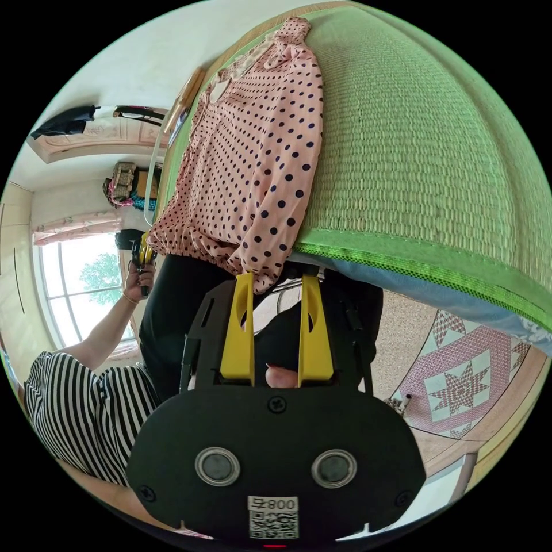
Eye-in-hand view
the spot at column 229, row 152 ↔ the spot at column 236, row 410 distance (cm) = 31.2
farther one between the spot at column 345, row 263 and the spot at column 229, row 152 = spot at column 229, row 152
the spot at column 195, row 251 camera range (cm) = 27.9
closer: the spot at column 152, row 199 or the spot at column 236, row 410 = spot at column 236, row 410
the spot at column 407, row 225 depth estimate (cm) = 8.4
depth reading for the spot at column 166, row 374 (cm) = 28.7
